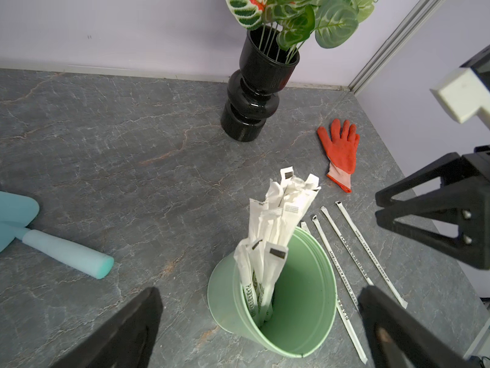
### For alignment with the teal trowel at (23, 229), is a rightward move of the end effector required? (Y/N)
N

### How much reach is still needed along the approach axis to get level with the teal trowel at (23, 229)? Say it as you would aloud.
Fourteen centimetres

